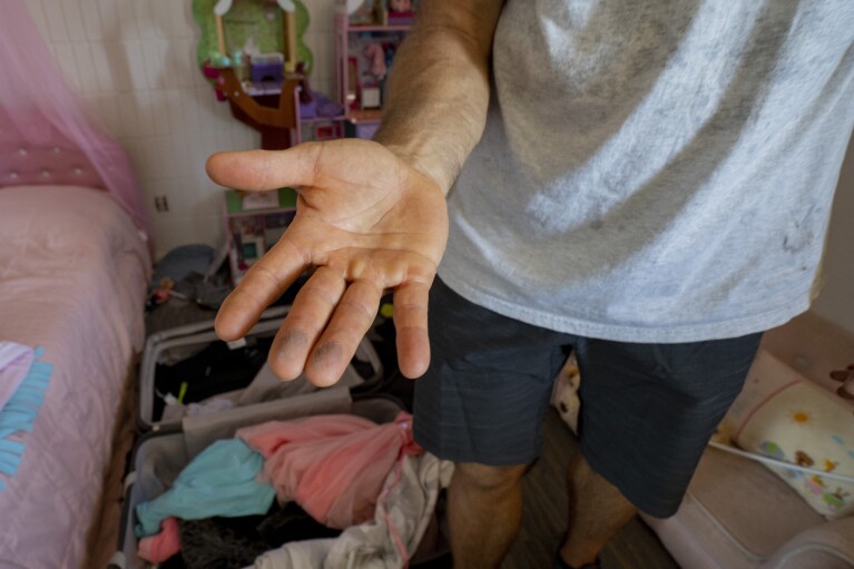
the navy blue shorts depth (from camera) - 92.0 centimetres.
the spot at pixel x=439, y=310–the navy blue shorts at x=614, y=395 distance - 26.9 centimetres.
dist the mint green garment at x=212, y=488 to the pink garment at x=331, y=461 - 23.9 centimetres.
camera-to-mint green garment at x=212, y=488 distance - 133.5 centimetres.
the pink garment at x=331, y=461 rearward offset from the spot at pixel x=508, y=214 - 56.5 centimetres.
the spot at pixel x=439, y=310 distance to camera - 90.1 centimetres.
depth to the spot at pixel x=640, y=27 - 69.2 centimetres.
